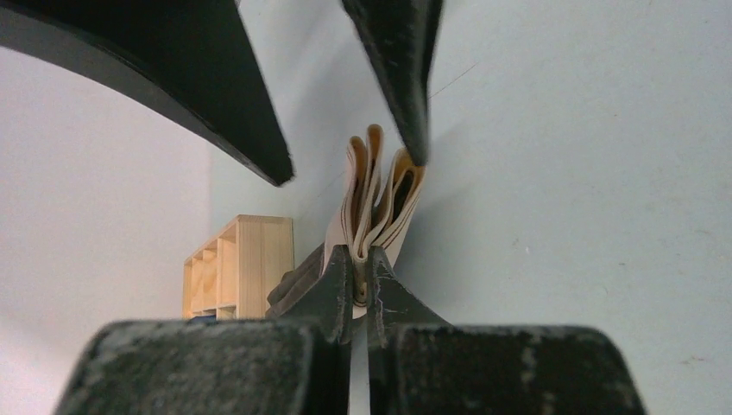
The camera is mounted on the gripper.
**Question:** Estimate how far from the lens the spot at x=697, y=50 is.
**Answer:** Approx. 4.7 inches

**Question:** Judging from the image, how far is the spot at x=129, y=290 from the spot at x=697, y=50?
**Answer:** Approx. 26.9 inches

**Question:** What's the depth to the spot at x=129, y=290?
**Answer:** Approx. 22.6 inches

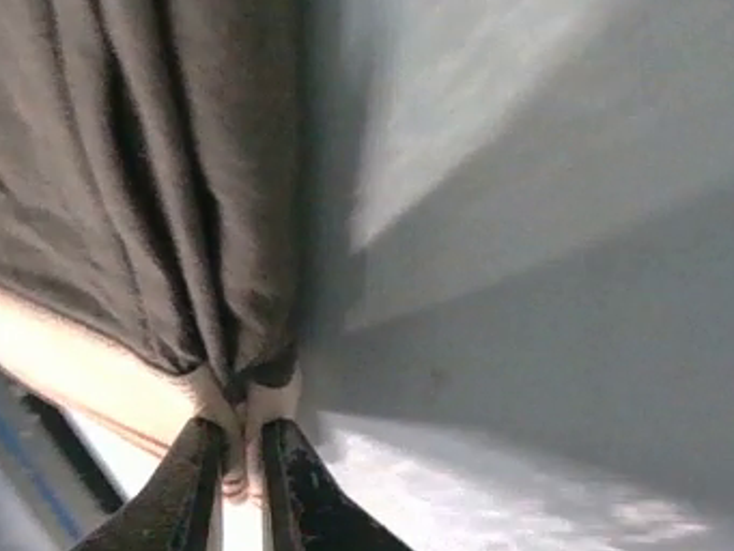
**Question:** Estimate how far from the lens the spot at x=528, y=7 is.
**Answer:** Approx. 3.2 inches

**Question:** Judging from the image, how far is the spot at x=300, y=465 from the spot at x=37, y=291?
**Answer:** Approx. 3.0 inches

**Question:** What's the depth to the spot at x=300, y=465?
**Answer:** Approx. 4.6 inches

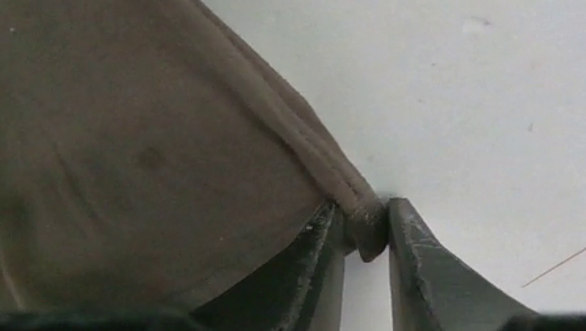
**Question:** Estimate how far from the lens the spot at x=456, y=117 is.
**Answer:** Approx. 5.1 inches

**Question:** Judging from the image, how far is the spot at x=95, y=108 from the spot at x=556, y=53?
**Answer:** Approx. 4.4 inches

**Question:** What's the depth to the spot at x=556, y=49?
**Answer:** Approx. 4.5 inches

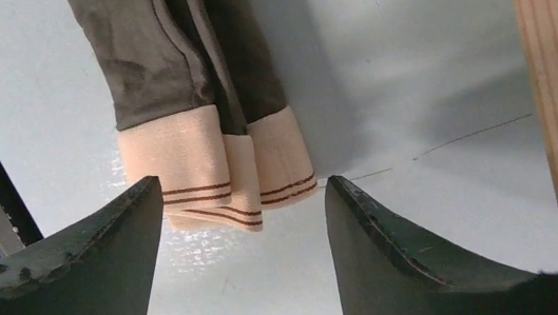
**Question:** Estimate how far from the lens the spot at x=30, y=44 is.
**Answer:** Approx. 9.4 inches

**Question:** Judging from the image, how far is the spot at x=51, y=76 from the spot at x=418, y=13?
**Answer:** Approx. 7.8 inches

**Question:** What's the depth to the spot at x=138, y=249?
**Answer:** Approx. 4.4 inches

